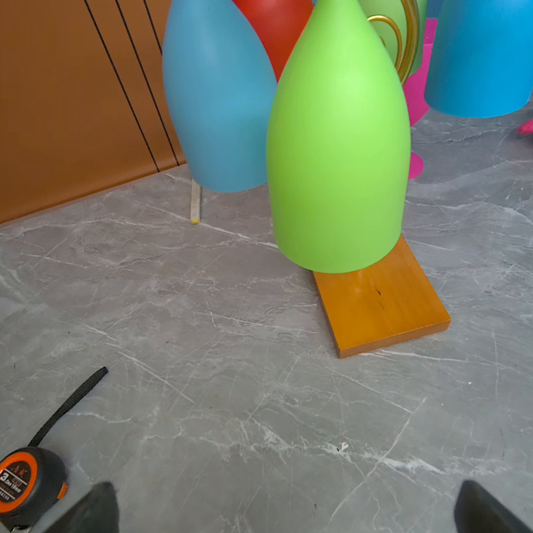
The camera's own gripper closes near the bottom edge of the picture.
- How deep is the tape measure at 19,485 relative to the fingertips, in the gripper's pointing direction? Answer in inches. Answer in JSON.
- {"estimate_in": 5.6}
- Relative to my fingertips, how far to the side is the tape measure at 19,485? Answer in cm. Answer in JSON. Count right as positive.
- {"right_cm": -22.8}
